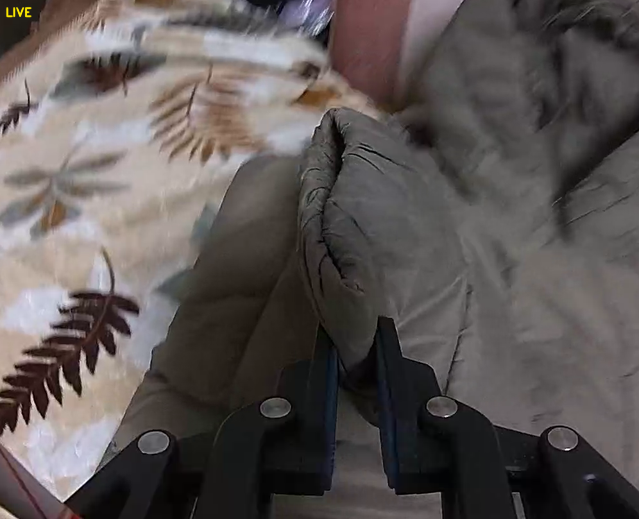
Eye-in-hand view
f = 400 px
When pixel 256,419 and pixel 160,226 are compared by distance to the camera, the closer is pixel 256,419.
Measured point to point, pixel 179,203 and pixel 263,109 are 14.3cm apart.
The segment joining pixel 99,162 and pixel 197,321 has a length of 24.8cm.
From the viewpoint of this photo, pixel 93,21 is 48.3cm away.
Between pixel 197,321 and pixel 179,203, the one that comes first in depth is pixel 197,321.
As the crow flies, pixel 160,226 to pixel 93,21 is 46.5cm.
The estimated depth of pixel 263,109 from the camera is 39.2cm.
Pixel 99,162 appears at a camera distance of 35.2cm.
